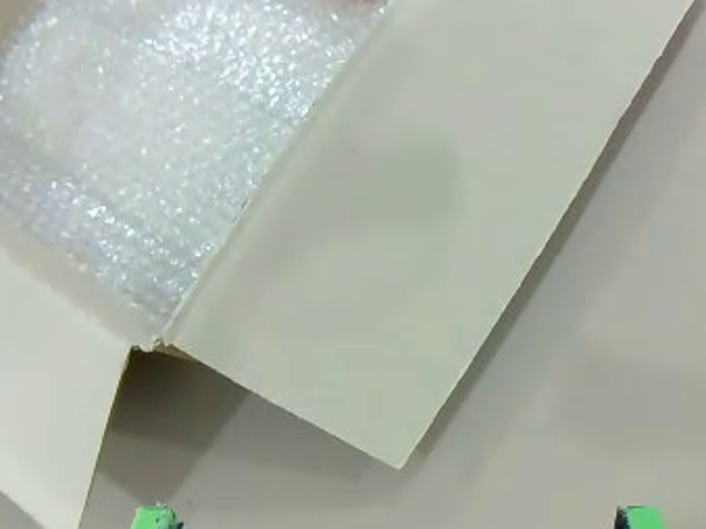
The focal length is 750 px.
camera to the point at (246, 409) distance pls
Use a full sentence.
By my estimate, the point at (246, 409) is 38.4 centimetres from the camera.
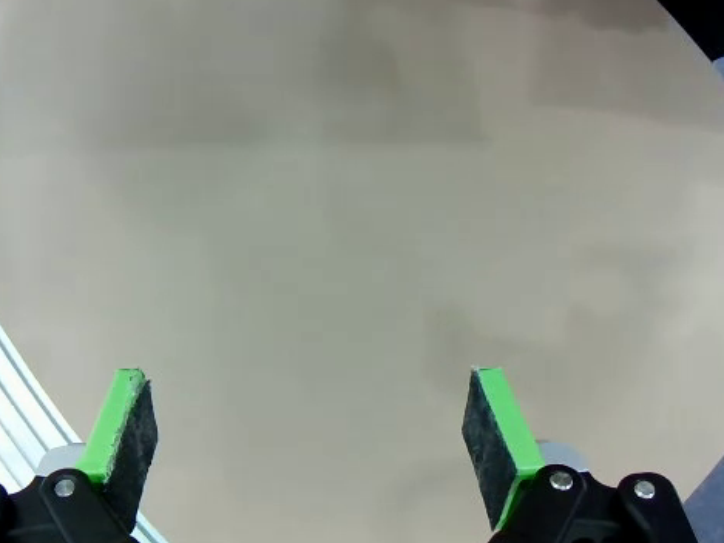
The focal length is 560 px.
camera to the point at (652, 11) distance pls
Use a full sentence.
By my estimate, the point at (652, 11) is 40.7 centimetres from the camera.
